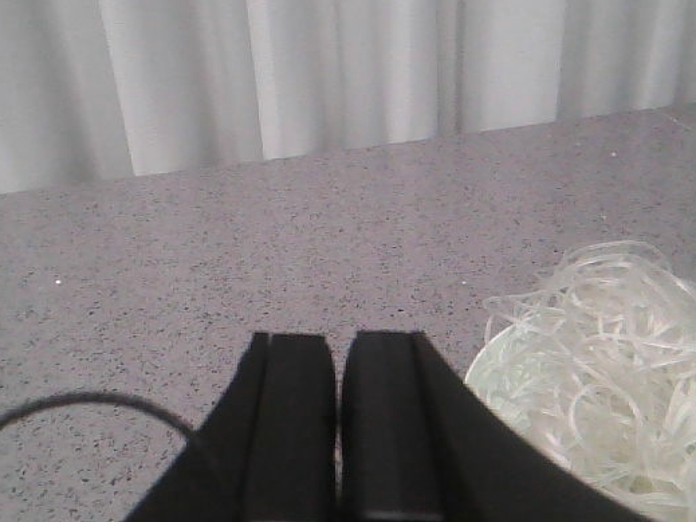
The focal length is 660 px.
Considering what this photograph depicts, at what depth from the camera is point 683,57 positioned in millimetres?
693

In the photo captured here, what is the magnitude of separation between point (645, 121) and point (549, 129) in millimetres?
103

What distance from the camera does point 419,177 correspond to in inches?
23.76

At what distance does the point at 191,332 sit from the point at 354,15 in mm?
371

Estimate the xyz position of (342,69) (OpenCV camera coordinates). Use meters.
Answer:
(-0.005, -0.196, 0.664)

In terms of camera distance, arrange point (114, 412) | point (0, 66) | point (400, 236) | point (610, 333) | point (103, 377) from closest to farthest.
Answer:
point (610, 333)
point (114, 412)
point (103, 377)
point (400, 236)
point (0, 66)

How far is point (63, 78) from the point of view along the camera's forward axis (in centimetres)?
63.0

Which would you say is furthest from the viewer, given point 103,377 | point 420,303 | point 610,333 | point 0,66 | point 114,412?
point 0,66

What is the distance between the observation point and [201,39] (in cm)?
63.1

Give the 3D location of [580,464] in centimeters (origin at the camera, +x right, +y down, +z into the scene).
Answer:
(8.7, 7.6, 25.3)

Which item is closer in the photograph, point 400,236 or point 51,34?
point 400,236

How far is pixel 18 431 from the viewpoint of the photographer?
35.8 centimetres

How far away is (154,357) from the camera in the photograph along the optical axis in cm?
40.3

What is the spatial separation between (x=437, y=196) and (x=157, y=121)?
28.2cm

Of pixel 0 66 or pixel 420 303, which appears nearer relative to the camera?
pixel 420 303

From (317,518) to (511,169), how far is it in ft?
1.851

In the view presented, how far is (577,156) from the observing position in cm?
62.5

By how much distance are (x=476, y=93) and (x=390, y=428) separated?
64.2cm

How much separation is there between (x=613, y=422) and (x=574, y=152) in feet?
1.392

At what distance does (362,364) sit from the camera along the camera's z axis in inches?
4.22

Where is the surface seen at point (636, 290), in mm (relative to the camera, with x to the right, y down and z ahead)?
(129, 13, 299)

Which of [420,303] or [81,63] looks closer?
[420,303]

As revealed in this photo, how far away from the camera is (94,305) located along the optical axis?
0.456 m
